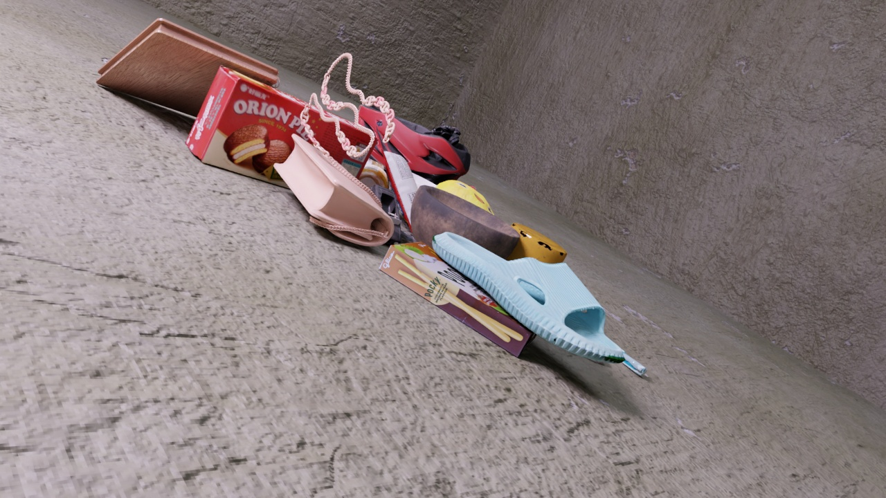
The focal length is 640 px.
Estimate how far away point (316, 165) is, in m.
0.718
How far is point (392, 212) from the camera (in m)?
0.847
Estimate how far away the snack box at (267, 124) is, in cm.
85.5
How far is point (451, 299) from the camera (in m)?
0.733
